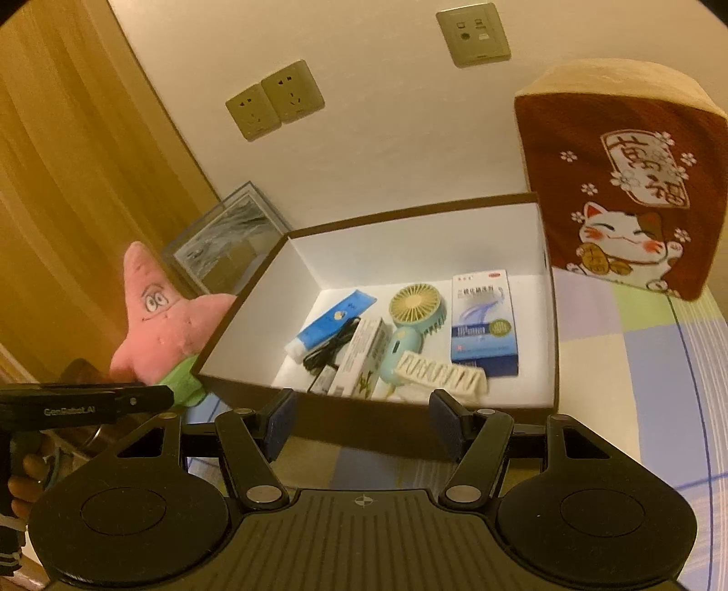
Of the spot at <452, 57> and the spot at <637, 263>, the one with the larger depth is the spot at <452, 57>.
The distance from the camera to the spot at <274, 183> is 59.4 centimeters.
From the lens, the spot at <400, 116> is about 45.2 centimeters away.
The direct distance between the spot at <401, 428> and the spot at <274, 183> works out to 52.4 centimeters.
